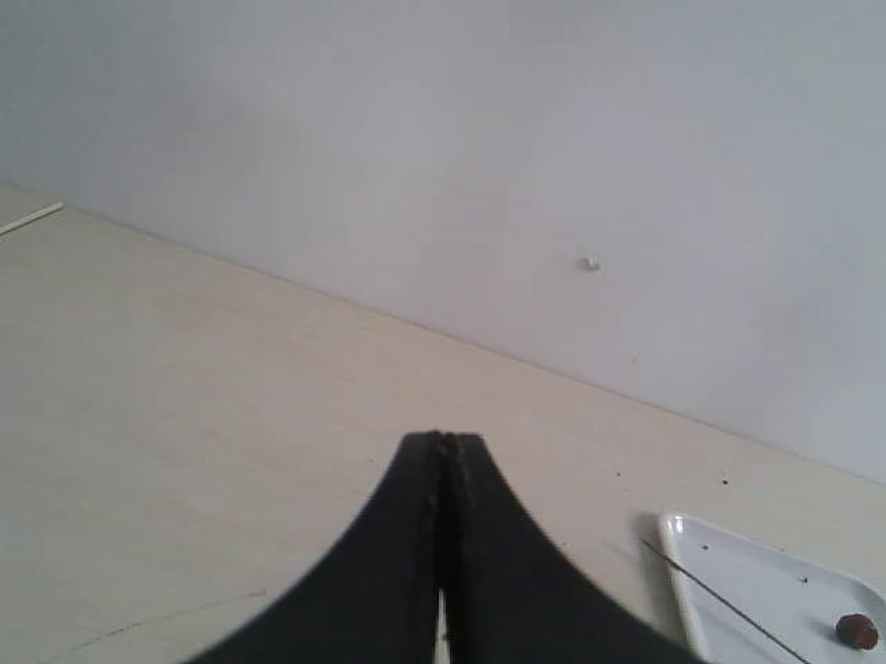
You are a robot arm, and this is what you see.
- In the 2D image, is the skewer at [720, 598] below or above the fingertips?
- below
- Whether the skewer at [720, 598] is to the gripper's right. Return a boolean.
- true
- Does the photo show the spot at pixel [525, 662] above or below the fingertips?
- below
